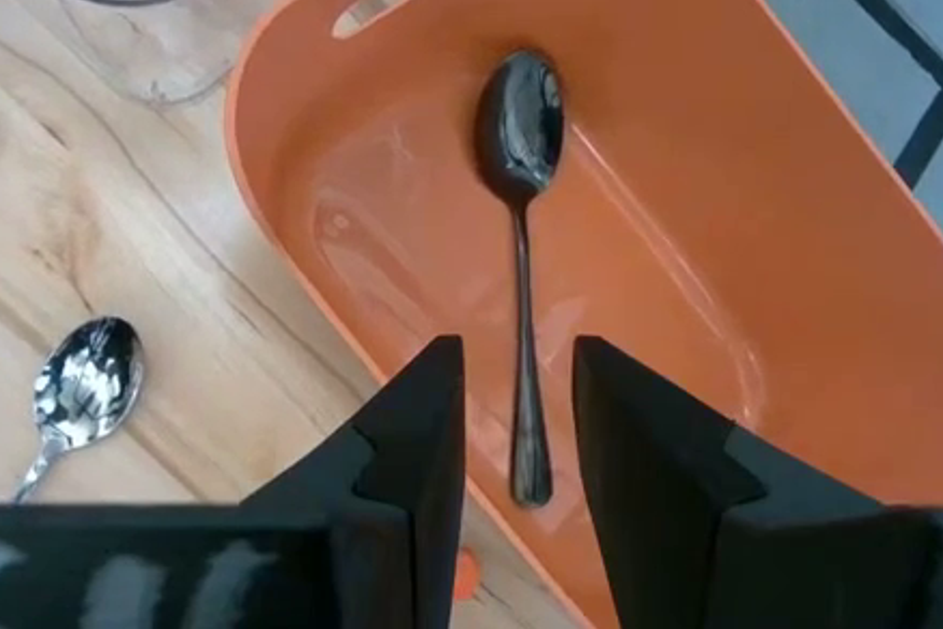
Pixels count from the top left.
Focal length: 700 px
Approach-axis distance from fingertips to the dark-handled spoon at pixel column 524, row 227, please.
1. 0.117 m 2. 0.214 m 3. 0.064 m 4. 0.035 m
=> 2
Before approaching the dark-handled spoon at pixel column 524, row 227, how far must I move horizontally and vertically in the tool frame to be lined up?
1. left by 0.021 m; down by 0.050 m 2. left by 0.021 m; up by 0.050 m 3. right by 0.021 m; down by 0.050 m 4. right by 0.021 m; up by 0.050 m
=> 3
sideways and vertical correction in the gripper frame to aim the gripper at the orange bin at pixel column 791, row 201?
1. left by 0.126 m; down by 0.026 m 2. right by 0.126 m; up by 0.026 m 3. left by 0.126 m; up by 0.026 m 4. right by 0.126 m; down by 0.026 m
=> 4
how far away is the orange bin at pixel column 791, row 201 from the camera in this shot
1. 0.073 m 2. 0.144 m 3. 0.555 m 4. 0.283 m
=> 4
